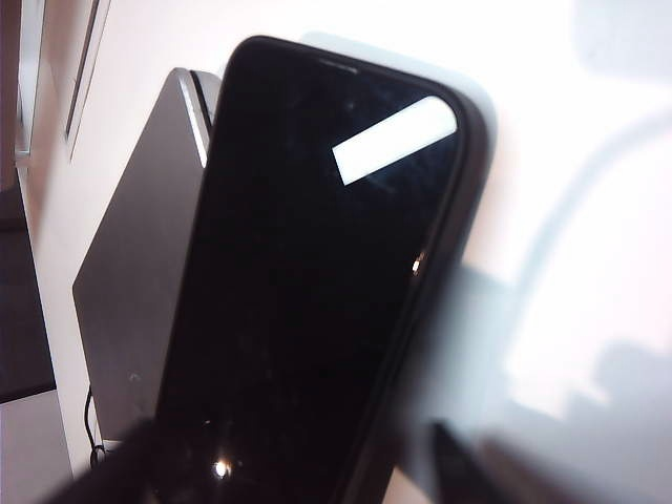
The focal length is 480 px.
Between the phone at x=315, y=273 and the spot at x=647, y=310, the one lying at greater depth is the phone at x=315, y=273.
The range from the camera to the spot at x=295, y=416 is 5.0 inches.
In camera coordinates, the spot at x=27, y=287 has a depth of 93.9 inches.
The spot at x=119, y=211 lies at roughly 10.0 inches from the camera.
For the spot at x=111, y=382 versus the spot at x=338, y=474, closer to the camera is the spot at x=338, y=474.
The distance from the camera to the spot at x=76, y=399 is 25.2 inches.
